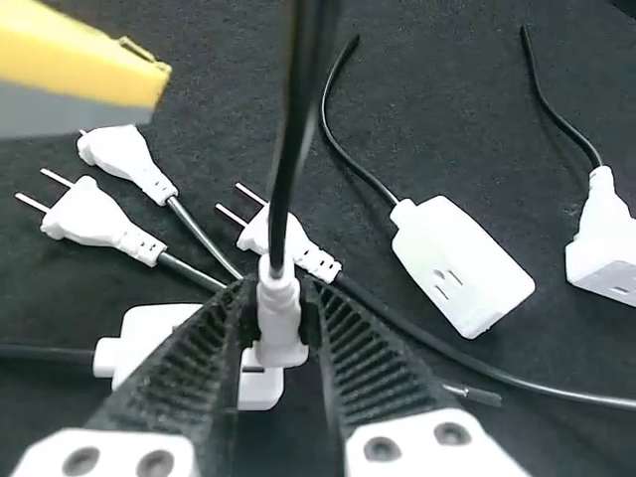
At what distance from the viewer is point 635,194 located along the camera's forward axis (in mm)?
228

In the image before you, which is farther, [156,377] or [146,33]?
[146,33]

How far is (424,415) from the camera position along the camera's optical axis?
0.265ft

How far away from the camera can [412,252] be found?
17.2 centimetres

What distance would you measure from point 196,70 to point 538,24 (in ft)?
0.721

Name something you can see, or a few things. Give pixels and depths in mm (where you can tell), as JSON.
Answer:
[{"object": "white plug", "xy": [277, 333], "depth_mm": 121}, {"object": "black cord", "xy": [299, 119]}]

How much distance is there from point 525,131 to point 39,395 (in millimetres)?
239

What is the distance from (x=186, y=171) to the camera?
185 mm

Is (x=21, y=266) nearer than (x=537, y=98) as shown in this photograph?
Yes

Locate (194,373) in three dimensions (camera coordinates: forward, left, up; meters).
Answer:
(0.094, 0.024, -0.029)

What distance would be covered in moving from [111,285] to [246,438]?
0.069 m

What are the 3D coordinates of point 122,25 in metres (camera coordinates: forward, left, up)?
(0.219, 0.091, 0.100)

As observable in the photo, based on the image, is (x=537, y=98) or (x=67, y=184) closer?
(x=67, y=184)

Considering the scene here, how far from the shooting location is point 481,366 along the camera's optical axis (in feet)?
0.535

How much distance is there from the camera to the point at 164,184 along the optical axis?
0.172 metres

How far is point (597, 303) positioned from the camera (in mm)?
190

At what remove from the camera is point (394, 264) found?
0.181m

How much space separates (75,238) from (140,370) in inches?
3.28
